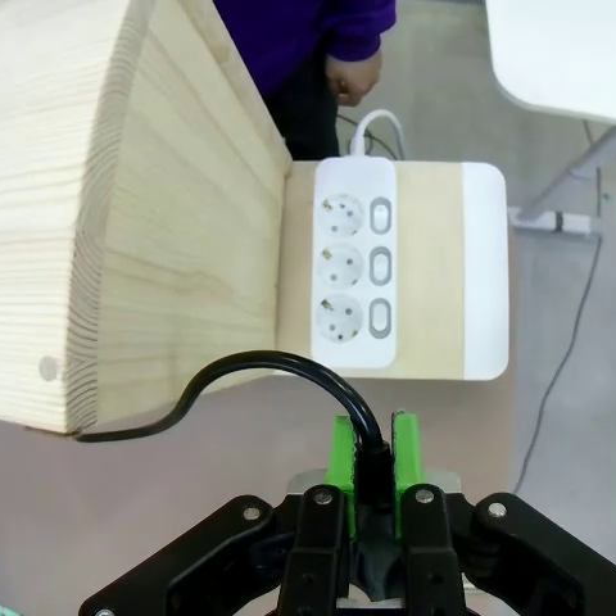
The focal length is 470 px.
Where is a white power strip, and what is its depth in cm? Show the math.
Pixel: (354, 295)
Edge pixels: (354, 157), (354, 367)
Apparent size = 367 - 157 = 210 px
Physical size: about 17.6 cm
Distance = focal length * physical size / apparent size = 470 * 17.6 / 210 = 39.4 cm
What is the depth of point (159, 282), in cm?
18.5
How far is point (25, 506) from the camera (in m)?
0.46
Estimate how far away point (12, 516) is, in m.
0.46
